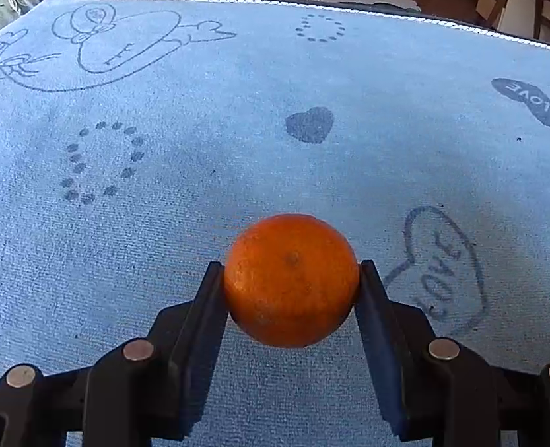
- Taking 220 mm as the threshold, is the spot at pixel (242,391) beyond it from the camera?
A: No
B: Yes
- A
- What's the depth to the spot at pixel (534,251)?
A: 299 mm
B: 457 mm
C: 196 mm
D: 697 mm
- C
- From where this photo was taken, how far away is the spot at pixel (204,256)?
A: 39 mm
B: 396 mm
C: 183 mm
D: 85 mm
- C
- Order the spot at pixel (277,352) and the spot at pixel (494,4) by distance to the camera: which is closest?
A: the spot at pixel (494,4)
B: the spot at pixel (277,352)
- B
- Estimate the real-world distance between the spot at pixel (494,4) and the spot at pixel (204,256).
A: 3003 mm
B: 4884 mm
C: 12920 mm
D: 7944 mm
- A
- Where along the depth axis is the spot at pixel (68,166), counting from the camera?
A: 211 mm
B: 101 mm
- A
